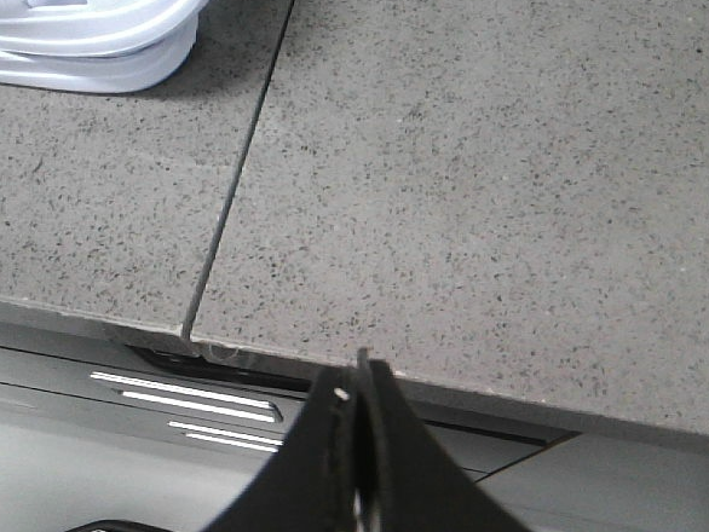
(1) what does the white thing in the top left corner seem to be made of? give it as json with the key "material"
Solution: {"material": "plastic"}
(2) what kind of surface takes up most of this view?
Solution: it's a grey, speckled surface that looks like stone, with a dark seam running across it.
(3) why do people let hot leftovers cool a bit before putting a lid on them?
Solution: it lets steam escape so less water collects under the lid and makes the food soggy.
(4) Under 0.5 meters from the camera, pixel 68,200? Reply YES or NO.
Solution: YES.
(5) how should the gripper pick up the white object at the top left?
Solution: grip it gently by its edge and keep it level as you lift, in case there's something in it.
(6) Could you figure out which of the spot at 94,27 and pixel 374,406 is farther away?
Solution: spot at 94,27
